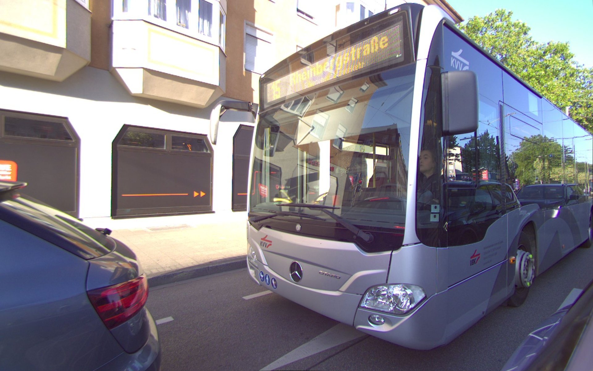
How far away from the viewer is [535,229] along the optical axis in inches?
165

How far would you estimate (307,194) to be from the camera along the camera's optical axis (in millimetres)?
4713

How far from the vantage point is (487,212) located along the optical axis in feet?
9.40

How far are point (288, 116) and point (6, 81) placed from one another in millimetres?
7002

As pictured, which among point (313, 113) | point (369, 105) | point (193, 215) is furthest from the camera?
point (193, 215)

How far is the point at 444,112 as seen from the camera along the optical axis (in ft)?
7.57

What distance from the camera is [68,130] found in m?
7.44

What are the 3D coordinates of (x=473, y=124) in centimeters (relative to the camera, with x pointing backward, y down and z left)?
(-249, -45, -147)

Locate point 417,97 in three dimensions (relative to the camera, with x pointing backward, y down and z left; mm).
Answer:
(-2290, -604, -931)

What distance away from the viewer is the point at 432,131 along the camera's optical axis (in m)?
2.28

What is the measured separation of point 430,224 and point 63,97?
335 inches

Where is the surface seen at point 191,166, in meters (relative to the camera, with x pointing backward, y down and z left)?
(-9.60, -0.47, 3.17)

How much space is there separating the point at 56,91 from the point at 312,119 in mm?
7130

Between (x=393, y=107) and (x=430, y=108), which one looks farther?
(x=393, y=107)

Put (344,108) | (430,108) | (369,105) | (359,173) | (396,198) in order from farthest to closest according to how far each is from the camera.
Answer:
(359,173)
(344,108)
(369,105)
(396,198)
(430,108)

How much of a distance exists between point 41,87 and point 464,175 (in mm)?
8792

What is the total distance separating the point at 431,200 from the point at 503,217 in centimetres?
128

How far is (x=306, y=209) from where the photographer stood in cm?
301

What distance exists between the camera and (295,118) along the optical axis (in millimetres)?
3577

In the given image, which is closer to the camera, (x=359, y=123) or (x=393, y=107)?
(x=393, y=107)

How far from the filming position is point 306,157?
483 cm

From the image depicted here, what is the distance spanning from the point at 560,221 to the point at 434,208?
3.31 m

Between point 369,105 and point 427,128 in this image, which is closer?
point 427,128
